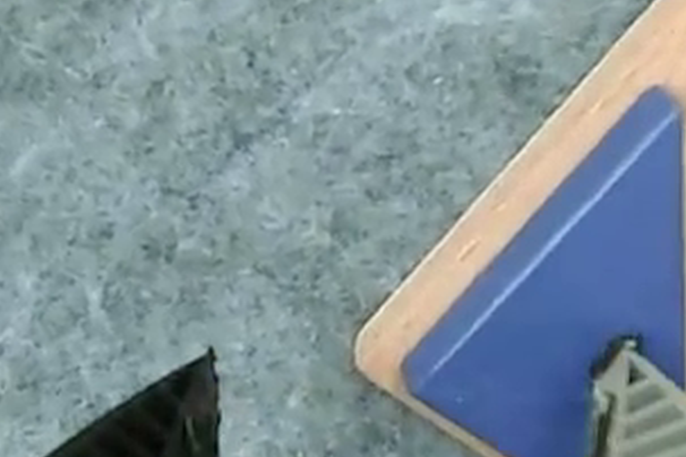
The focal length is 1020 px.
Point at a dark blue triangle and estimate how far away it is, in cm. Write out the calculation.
Pixel: (573, 297)
Edges: (521, 227), (685, 370)
Size in the image = sqrt((685 - 521)^2 + (370 - 227)^2) = 218 px
True size: about 2.8 cm
Depth = focal length * true size / size in the image = 1020 * 2.8 / 218 = 13.1 cm
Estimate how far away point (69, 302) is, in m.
0.14
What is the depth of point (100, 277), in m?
0.14
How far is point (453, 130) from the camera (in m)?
0.13
